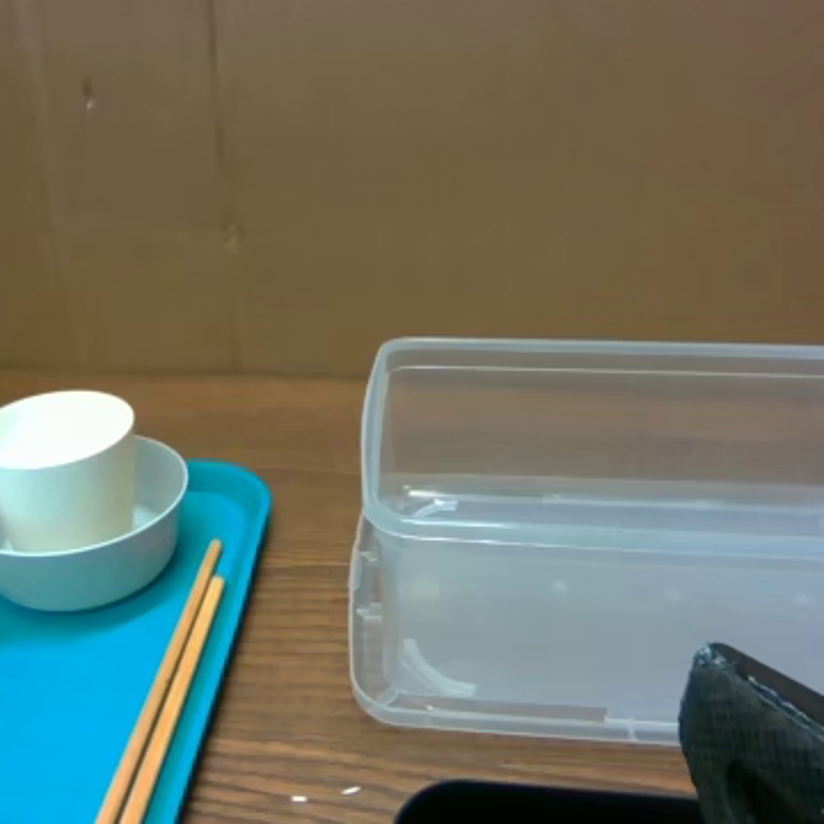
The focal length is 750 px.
Which border of the image, right or left, is farther from the white cup?
A: right B: left
=> A
Moving sideways at a steady speed, the white cup would exit the picture quickest by heading which way, left or right?
A: left B: right
=> A
Suppose a half-photo thumbnail must exclude the part of the bowl located at column 88, row 575. Which half, left or right, should it show?
A: right B: left
=> A
If the camera were level and pointing due south, would the teal tray located at column 62, row 664 be toward the west or east?
A: west B: east
=> B
